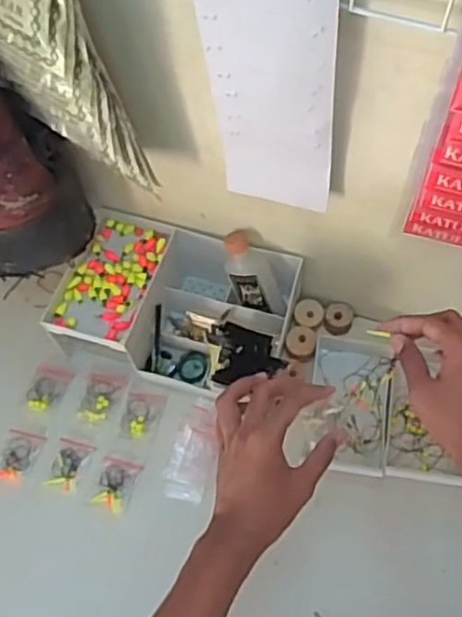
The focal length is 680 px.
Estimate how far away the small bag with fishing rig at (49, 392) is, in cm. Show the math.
Edges: (59, 365), (35, 414)
Physical size ≈ 5.9 cm
Size in the image = √((59 − 35)² + (414 − 365)²) = 55 px
Depth = focal length × physical size ÷ size in the image = 680 × 5.9 ÷ 55 = 72.9 cm
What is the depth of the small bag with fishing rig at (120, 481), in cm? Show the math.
Edges: (125, 459), (108, 511)
Physical size ≈ 5.4 cm
Size in the image = √((125 − 108)² + (511 − 459)²) = 55 px
Depth = focal length × physical size ÷ size in the image = 680 × 5.4 ÷ 55 = 66.8 cm
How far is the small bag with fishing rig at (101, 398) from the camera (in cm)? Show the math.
Edges: (108, 375), (93, 425)
Physical size ≈ 5.5 cm
Size in the image = √((108 − 93)² + (425 − 375)²) = 52 px
Depth = focal length × physical size ÷ size in the image = 680 × 5.5 ÷ 52 = 71.9 cm
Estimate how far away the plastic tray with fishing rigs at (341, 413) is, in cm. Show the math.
Edges: (354, 340), (336, 468)
Physical size ≈ 13.8 cm
Size in the image = √((354 − 336)² + (468 − 340)²) = 129 px
Depth = focal length × physical size ÷ size in the image = 680 × 13.8 ÷ 129 = 72.7 cm
